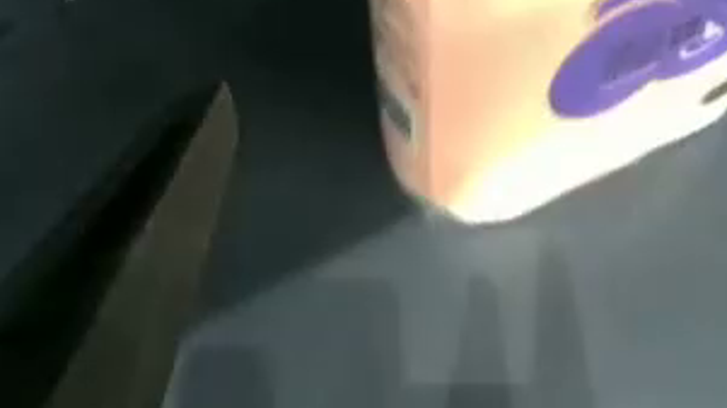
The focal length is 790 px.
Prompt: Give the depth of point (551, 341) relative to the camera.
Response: Approximately 0.281 m.

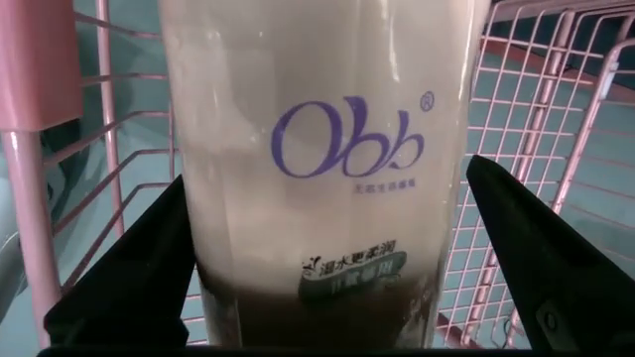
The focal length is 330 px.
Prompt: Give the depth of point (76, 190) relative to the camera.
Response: Approximately 0.721 m.

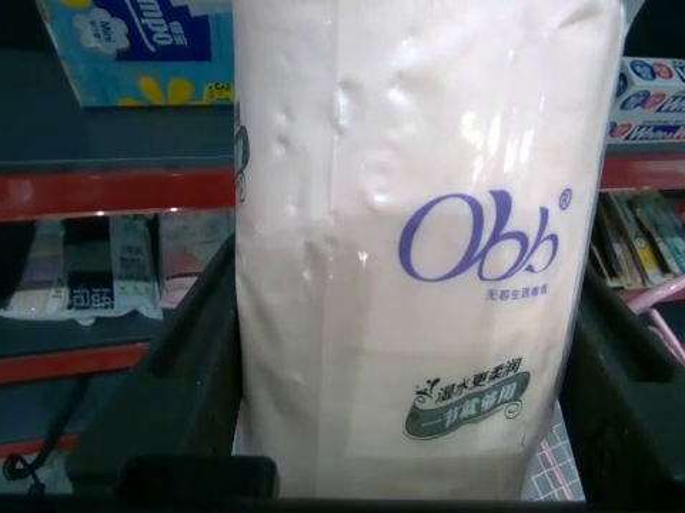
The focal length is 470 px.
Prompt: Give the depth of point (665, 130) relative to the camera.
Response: Approximately 0.483 m.

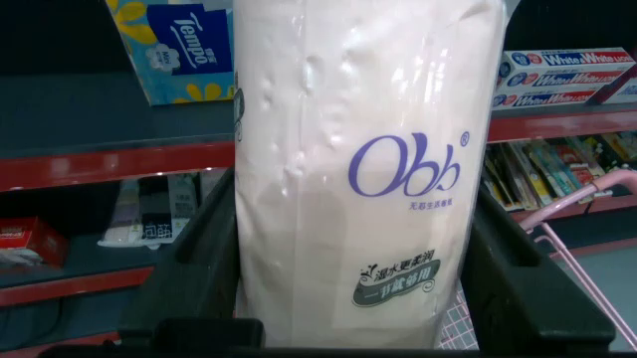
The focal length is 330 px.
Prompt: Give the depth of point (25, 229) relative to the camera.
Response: Approximately 0.613 m.

